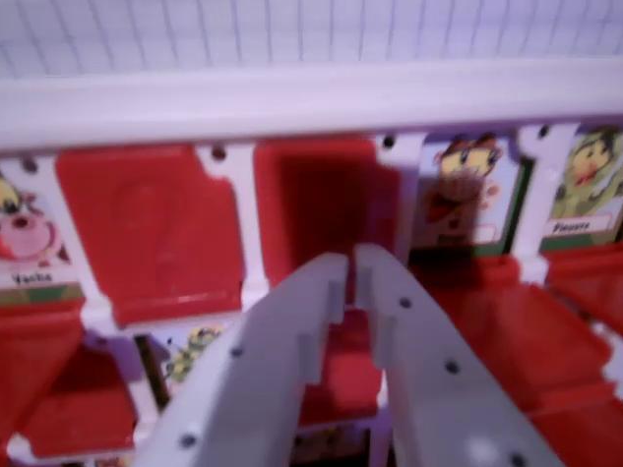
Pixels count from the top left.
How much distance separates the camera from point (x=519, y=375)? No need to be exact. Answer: ~5cm.
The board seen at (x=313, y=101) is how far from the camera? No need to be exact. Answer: ~6cm.
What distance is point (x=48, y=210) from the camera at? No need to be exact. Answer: ~7cm.
